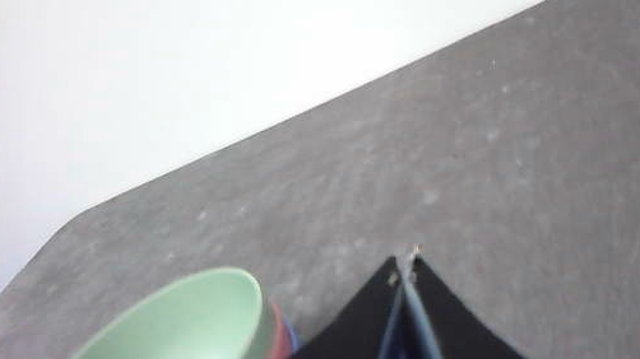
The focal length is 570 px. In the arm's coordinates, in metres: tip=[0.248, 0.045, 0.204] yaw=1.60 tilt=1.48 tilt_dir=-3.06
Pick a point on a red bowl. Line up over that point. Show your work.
Red bowl: pixel (276, 343)
Where the gripper would land: below the picture
Gap right in the picture: about -0.126 m
Gap up in the picture: about 0.126 m
Picture right, in the arm's axes = (cos(yaw), sin(yaw)) = (cos(1.60), sin(1.60)) = (-0.029, 1.000)
Picture up, in the arm's axes = (-sin(yaw), cos(yaw)) = (-1.000, -0.029)
Move = gap right * picture right + gap up * picture up = -0.126 * (-0.029, 1.000) + 0.126 * (-1.000, -0.029) = (-0.122, -0.130) m
Target = tip + move = (0.248, 0.045) + (-0.122, -0.130) = (0.126, -0.085) m
Length of the move = sqrt((-0.122)^2 + (-0.130)^2) = 0.178 m
Lined up before the move (within 0.02 m)? 0.178 >= 0.02, so no
